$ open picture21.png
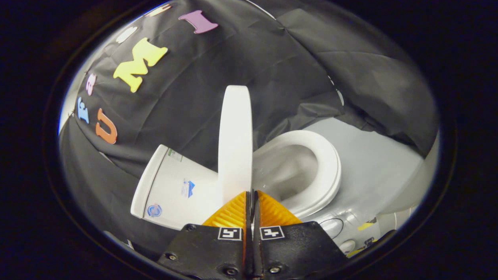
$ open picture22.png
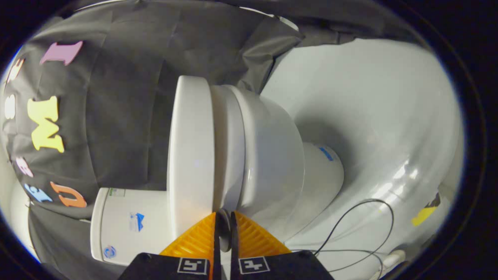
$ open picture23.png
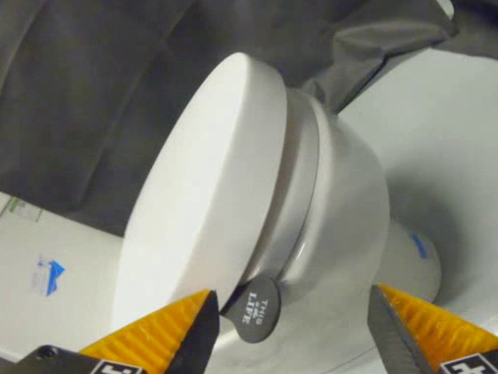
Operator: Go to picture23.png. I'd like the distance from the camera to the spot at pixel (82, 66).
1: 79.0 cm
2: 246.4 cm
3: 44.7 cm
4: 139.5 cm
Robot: 1
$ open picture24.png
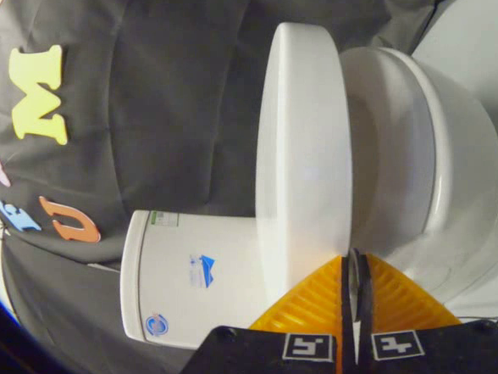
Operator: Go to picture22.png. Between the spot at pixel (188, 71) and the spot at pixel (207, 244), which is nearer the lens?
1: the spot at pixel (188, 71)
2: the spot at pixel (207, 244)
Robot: 2
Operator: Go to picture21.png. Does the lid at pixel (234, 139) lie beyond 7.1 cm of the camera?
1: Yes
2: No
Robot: 1
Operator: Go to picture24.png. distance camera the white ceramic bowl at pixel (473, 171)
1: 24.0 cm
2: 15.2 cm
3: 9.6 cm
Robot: 2
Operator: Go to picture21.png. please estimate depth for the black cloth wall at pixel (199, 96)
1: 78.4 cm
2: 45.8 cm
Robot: 1
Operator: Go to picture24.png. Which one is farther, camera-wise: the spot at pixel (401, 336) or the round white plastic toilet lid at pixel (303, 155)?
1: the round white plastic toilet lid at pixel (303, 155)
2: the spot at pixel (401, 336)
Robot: 1
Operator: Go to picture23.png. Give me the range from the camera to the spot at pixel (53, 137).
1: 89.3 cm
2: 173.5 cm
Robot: 1
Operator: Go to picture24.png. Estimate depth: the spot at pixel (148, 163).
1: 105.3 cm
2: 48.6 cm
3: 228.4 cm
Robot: 1
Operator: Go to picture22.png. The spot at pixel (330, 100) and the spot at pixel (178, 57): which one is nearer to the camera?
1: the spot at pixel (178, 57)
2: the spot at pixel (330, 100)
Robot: 2
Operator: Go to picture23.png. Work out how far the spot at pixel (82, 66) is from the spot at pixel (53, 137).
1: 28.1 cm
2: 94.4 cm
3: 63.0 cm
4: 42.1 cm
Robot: 1
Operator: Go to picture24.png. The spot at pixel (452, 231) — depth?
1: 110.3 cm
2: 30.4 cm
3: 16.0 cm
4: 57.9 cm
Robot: 3
